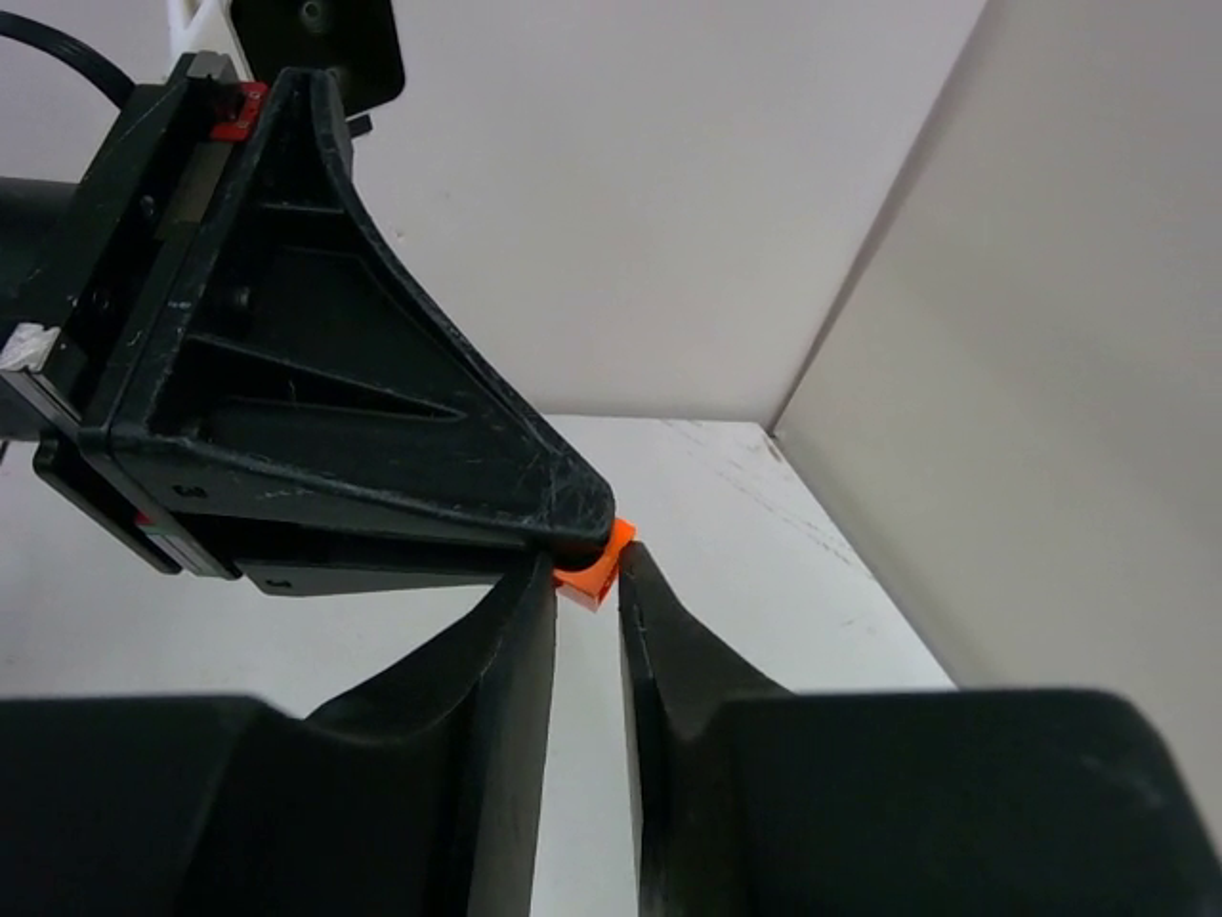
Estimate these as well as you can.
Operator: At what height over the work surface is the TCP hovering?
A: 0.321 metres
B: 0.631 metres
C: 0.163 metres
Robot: A: 0.321 metres
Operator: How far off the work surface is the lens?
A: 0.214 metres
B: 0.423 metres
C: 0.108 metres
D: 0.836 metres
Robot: B: 0.423 metres
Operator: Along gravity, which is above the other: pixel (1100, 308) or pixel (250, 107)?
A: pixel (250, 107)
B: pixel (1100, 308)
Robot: A: pixel (250, 107)
